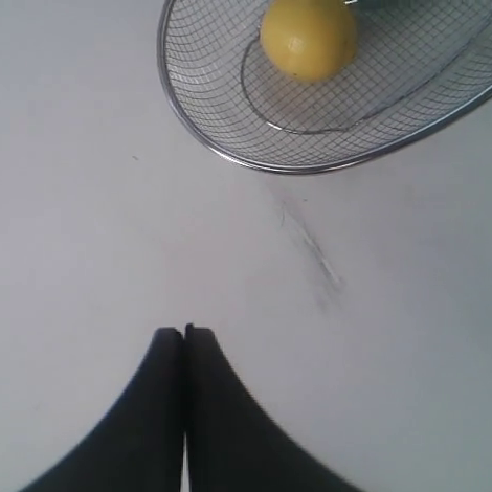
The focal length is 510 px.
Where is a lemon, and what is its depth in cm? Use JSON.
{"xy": [309, 38], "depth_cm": 33.7}
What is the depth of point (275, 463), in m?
0.067
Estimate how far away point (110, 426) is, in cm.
7.7
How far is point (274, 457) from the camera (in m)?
0.068
